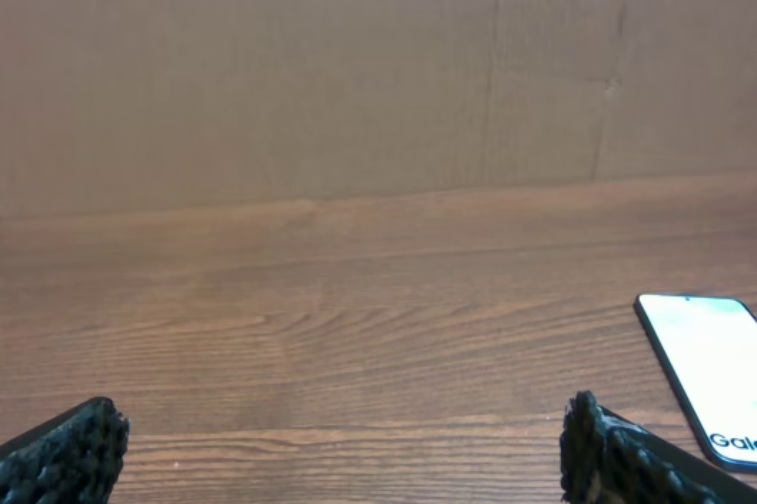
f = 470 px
Measured sideways from the fingers, the position of the phone is 0.242 m to the right.
Moving straight along its axis, the tool tip reaches the level of the phone after 0.153 m.
